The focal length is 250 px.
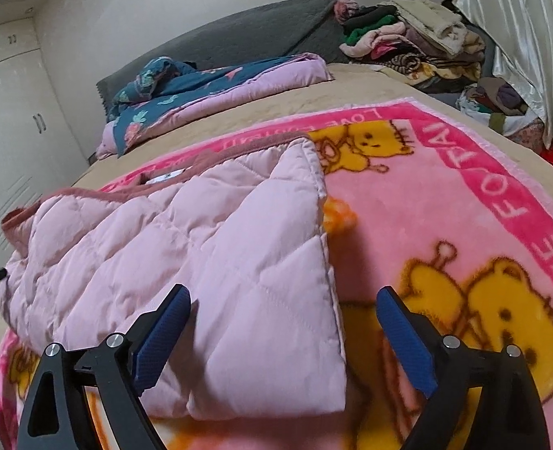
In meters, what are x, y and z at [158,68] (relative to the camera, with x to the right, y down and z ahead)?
(-0.682, -0.886, 1.103)

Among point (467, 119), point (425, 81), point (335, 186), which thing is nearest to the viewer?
point (335, 186)

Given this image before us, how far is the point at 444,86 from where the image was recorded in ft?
3.415

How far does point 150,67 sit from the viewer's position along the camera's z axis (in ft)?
3.656

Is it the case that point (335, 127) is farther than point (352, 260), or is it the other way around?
point (335, 127)

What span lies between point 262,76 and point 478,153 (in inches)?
40.12

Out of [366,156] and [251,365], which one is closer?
[251,365]

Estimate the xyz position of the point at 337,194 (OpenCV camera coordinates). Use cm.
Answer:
(7.5, -3.7, 30.3)

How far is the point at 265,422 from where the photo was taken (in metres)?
0.122

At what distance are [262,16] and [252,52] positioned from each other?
320 millimetres

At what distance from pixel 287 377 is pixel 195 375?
0.043 metres

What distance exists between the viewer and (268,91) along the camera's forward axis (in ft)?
3.287

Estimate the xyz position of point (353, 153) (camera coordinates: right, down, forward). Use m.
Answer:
(0.122, -0.113, 0.371)

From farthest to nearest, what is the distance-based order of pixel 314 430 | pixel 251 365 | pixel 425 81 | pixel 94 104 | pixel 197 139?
pixel 94 104, pixel 425 81, pixel 197 139, pixel 314 430, pixel 251 365

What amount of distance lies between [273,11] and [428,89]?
123.3 cm

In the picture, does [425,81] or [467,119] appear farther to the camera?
[425,81]

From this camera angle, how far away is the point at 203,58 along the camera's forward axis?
1.507m

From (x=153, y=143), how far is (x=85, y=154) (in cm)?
191.0

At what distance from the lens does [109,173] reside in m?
0.939

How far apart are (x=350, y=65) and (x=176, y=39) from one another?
1.389 metres

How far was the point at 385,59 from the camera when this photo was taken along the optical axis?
1088 millimetres

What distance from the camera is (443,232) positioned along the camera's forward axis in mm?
202

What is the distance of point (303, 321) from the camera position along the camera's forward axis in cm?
10.2
